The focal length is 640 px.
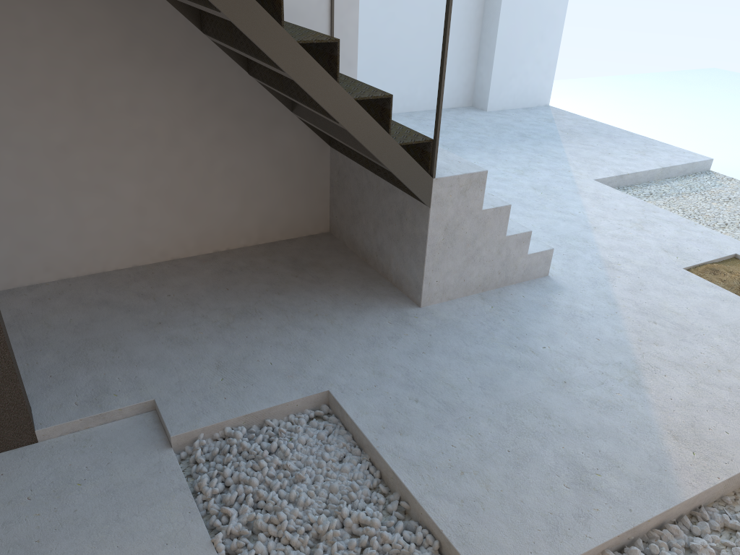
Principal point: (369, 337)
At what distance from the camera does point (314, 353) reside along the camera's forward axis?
3104 millimetres

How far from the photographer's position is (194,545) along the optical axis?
7.20ft

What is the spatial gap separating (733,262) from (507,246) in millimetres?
1759

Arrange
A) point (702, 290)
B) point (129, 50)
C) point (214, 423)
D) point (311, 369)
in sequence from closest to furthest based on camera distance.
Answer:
point (214, 423) < point (311, 369) < point (129, 50) < point (702, 290)

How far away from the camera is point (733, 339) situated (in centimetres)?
337

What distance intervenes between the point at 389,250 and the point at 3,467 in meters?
2.19

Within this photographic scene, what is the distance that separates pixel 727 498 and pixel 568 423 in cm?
66

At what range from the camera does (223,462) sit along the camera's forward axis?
2.55 metres

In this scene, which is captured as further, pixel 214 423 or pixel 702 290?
pixel 702 290

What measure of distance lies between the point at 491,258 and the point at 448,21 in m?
1.29

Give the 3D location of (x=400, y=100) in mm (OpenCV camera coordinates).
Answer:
(347, -2674, 7200)

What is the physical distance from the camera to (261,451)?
2.57 metres

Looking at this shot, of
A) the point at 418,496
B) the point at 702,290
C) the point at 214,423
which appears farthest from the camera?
the point at 702,290

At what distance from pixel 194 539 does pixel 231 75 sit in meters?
2.53

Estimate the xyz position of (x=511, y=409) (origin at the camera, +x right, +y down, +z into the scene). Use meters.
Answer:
(0.62, 0.31, 2.80)

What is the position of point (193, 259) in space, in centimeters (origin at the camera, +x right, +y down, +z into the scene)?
(-108, -48, 391)

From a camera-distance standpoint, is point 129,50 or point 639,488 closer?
point 639,488

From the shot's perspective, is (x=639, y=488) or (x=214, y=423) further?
(x=214, y=423)

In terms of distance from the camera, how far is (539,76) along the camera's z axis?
7620 mm

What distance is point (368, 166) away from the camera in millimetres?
3637

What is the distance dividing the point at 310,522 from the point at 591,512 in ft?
3.36

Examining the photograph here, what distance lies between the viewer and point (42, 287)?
11.6 feet

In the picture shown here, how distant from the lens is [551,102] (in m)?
11.5
